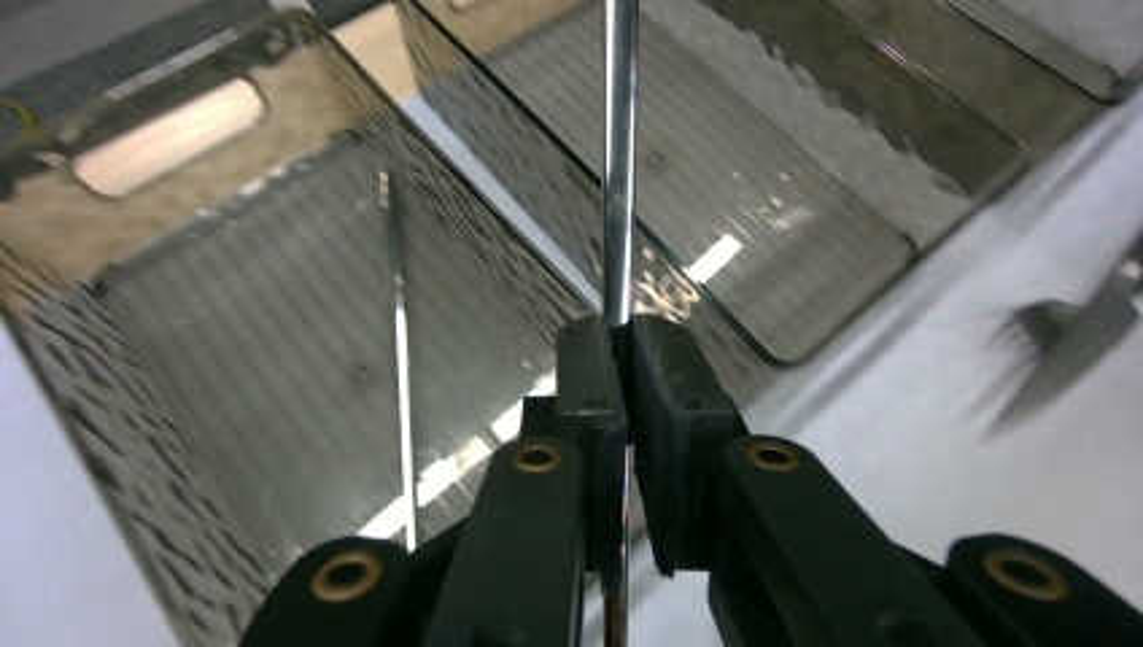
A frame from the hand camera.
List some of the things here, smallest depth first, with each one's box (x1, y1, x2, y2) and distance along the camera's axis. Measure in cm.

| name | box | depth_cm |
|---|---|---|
| clear plastic basket | [0, 13, 588, 644] | 27.8 |
| clear plastic basket | [399, 0, 1027, 364] | 32.4 |

